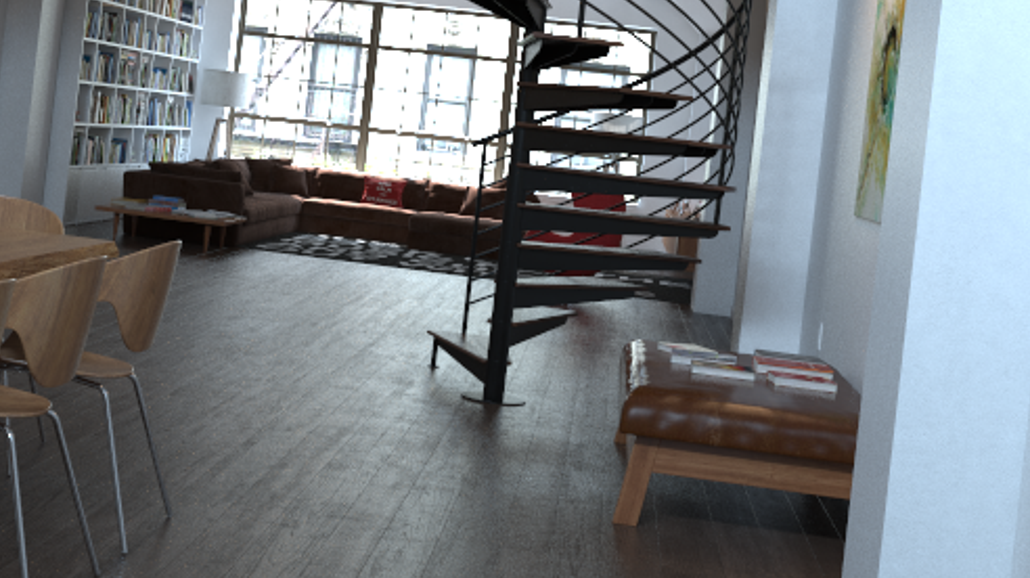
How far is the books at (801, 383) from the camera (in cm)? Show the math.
Edges: (767, 379), (836, 388)
Real size ≈ 25.2 cm
Size in pixels = √((836 - 767)² + (388 - 379)²) = 70 px
Focal length ≈ 1860 px
Distance = focal length · real size / size in pixels = 1860 · 25.2 / 70 = 669.6 cm
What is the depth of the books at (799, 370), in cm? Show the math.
Edges: (754, 361), (835, 375)
Real size ≈ 31.3 cm
Size in pixels = √((835 - 754)² + (375 - 361)²) = 82 px
Distance = focal length · real size / size in pixels = 1860 · 31.3 / 82 = 710.0 cm
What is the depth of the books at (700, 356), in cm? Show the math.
Edges: (672, 350), (737, 361)
Real size ≈ 25.1 cm
Size in pixels = √((737 - 672)² + (361 - 350)²) = 66 px
Distance = focal length · real size / size in pixels = 1860 · 25.1 / 66 = 707.4 cm
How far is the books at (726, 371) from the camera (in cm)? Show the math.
Edges: (690, 369), (754, 375)
Real size ≈ 23.6 cm
Size in pixels = √((754 - 690)² + (375 - 369)²) = 64 px
Distance = focal length · real size / size in pixels = 1860 · 23.6 / 64 = 685.9 cm
